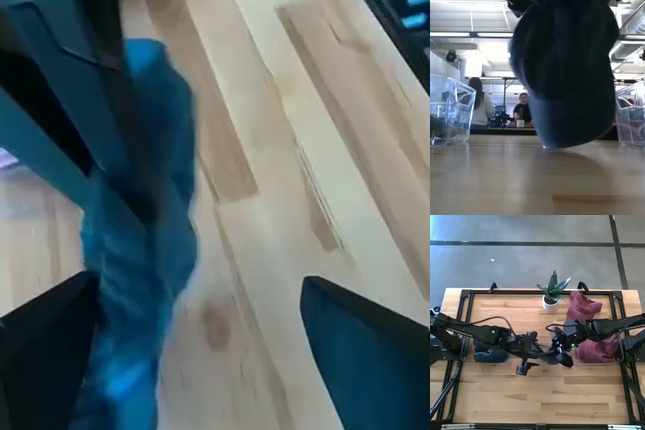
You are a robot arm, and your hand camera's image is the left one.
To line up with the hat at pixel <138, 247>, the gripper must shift left.
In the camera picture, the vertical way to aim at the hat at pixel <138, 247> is up.
